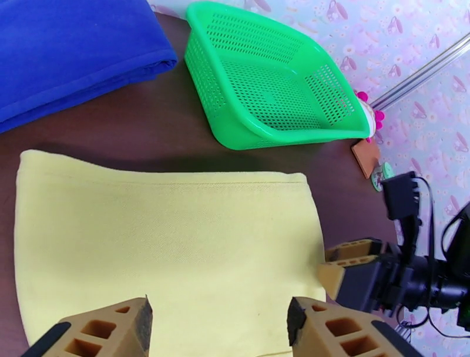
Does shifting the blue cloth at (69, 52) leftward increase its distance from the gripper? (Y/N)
Y.
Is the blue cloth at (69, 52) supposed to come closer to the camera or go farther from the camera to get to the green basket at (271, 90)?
farther
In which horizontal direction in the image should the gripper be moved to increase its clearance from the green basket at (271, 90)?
left
